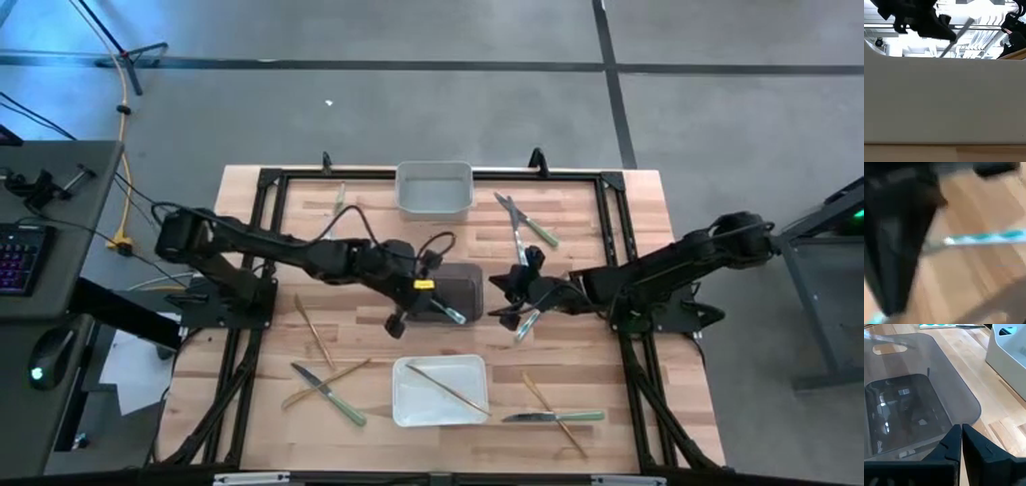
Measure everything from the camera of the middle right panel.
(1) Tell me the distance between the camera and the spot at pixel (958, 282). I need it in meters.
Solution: 0.348 m
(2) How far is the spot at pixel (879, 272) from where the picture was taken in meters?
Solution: 0.215 m
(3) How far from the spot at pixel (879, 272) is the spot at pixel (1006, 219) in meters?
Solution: 0.183 m
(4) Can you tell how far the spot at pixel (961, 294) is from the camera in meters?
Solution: 0.338 m
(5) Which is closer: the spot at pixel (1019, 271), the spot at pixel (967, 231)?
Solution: the spot at pixel (1019, 271)
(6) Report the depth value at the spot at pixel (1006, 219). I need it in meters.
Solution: 0.360 m
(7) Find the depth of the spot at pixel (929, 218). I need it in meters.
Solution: 0.232 m
